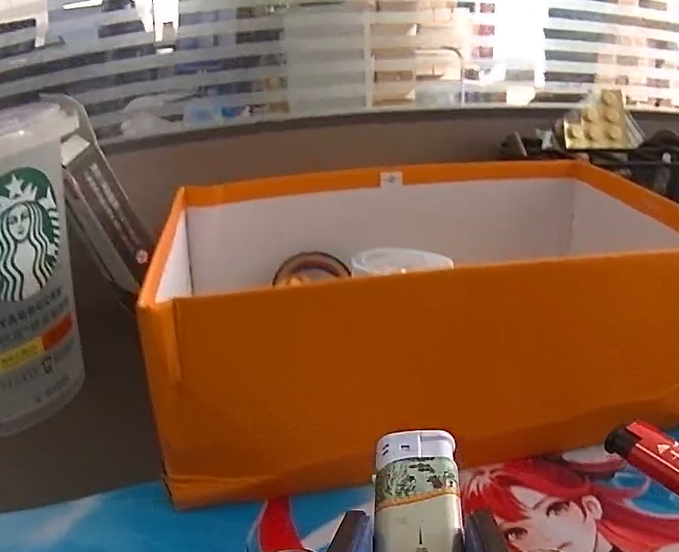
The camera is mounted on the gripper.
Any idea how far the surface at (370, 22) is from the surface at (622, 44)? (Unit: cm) 25 cm
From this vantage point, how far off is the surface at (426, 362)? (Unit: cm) 27 cm
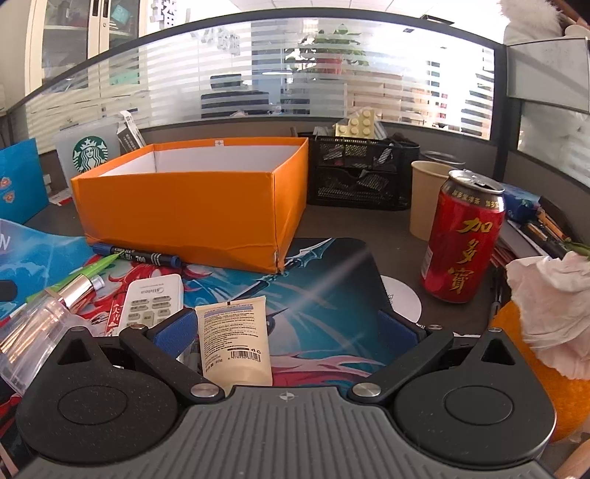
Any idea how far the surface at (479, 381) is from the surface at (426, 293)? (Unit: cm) 22 cm
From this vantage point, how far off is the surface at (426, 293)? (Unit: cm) 24 cm
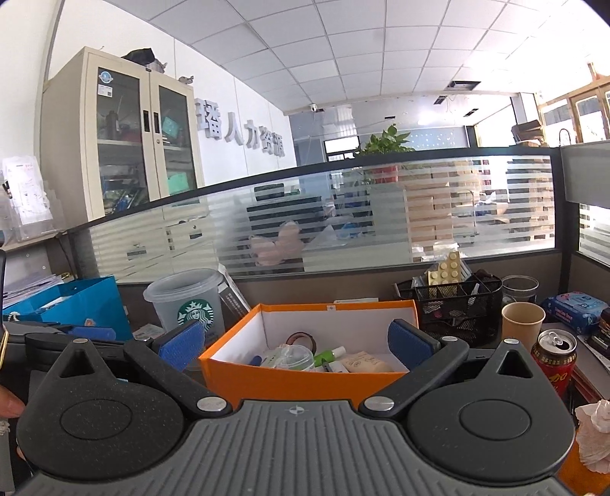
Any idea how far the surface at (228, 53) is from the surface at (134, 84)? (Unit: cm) 189 cm
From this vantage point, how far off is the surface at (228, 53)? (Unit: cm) 239 cm
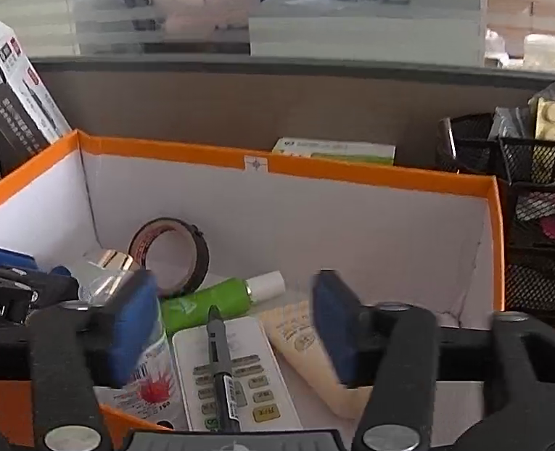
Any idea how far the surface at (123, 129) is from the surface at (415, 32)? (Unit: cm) 27 cm
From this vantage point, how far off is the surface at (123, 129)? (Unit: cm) 47 cm
